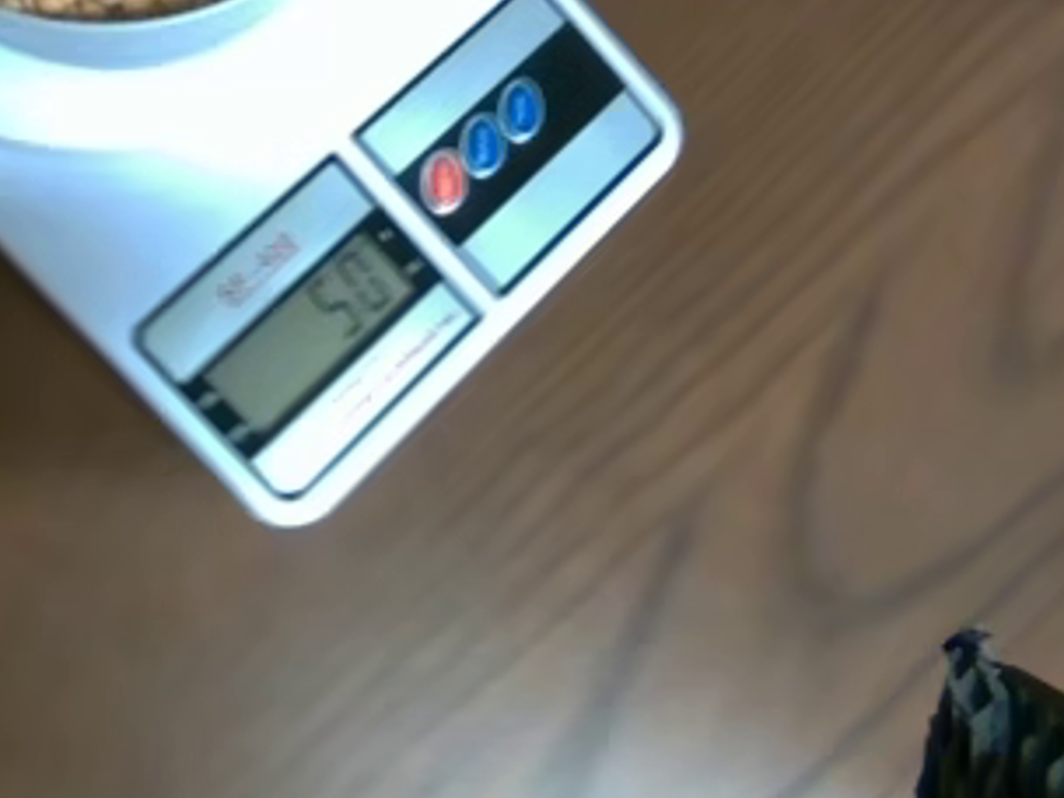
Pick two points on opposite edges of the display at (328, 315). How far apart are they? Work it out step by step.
Real size ≈ 5.2 cm
Edge pixels: (232, 404), (389, 260)
Size in the image = sqrt((389 - 232)^2 + (404 - 260)^2) = 213 px
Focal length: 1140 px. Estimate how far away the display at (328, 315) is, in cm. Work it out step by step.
Depth = focal length * real size / size in the image = 1140 * 5.2 / 213 = 27.8 cm
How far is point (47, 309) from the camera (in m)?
0.281
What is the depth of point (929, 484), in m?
0.310
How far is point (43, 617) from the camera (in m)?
0.266
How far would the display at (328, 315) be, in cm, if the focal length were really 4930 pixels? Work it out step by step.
Depth = focal length * real size / size in the image = 4930 * 5.2 / 213 = 120.4 cm
